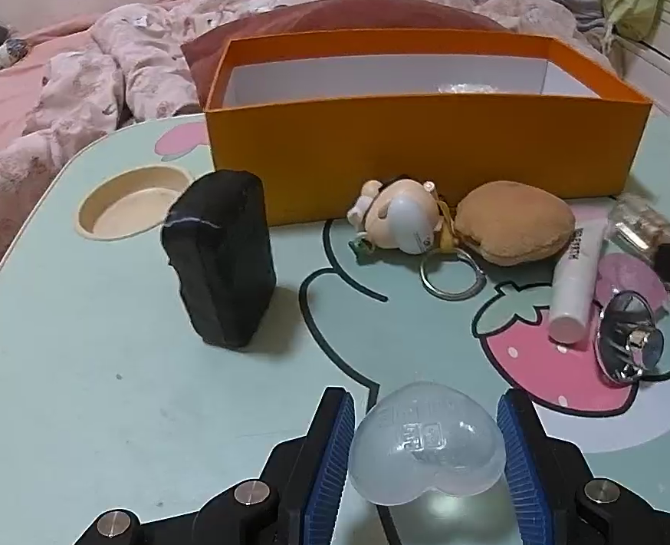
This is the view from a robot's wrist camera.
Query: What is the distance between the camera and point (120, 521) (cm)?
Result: around 6.9 centimeters
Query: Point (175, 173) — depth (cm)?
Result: around 28.9 centimeters
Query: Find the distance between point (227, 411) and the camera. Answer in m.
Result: around 0.161 meters
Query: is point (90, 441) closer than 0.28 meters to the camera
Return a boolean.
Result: true
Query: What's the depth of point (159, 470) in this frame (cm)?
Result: around 14.4 centimeters
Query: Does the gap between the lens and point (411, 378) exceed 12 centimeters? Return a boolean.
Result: true
